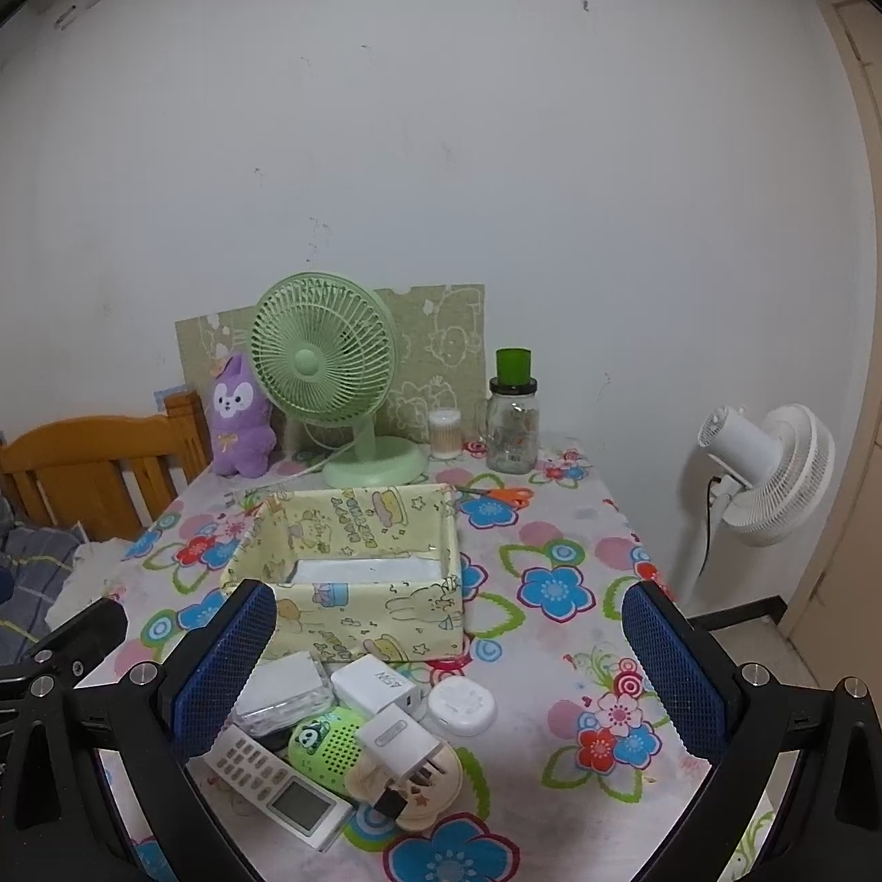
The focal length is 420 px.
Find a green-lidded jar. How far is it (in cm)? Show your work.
Position in the image: (513, 406)
Edge pixels: (511, 473), (514, 348)
Size in pixels = sqrt((514 - 511)^2 + (473 - 348)^2) = 125 px
Physical size: about 19.3 cm
Distance = focal length * physical size / size in pixels = 420 * 19.3 / 125 = 64.8 cm
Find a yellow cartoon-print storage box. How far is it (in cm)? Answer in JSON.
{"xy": [340, 620], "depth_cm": 30.9}
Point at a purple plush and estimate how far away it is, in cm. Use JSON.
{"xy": [241, 436], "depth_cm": 66.0}
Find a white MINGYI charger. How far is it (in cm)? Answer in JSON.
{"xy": [366, 684], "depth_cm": 28.9}
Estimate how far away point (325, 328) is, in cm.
47.6
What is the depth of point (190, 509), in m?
0.594
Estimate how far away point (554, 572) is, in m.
0.440
